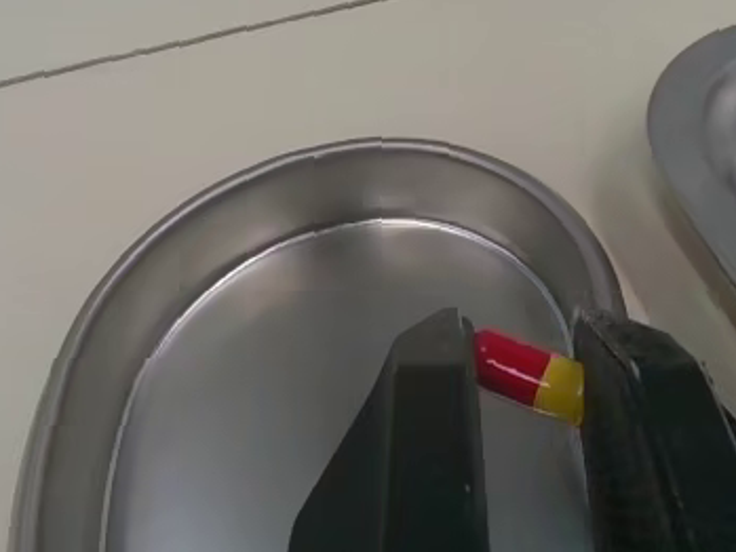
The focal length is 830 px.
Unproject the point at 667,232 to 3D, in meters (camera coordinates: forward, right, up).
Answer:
(0.183, 0.068, 0.010)

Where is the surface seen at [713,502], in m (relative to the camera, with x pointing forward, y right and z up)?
(0.063, 0.027, -0.018)

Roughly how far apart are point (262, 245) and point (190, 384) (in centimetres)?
3.4

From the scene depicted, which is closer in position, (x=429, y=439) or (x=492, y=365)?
(x=429, y=439)

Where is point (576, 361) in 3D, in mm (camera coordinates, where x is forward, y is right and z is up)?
(95, 24, -10)

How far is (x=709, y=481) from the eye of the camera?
6.5cm

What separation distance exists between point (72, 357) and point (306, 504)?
106mm

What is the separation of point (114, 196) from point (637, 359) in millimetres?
162

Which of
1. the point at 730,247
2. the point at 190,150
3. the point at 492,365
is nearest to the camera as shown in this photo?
the point at 492,365

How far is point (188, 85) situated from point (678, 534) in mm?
206

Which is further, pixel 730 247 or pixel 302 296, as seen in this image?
pixel 302 296

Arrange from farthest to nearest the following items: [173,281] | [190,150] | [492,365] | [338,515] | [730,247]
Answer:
[190,150] > [173,281] > [730,247] > [492,365] > [338,515]

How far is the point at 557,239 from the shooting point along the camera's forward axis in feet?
0.537

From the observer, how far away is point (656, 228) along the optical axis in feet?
0.606

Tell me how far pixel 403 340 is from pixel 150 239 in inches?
3.98

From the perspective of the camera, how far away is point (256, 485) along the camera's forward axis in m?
0.160

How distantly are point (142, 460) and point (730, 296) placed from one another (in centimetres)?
12.3

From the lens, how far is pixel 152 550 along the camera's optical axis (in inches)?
6.04

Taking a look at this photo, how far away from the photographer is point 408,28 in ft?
0.804

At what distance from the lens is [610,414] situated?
80 millimetres

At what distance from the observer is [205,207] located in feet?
0.593

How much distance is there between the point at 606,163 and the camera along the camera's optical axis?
198 millimetres

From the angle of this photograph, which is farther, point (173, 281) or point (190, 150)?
point (190, 150)
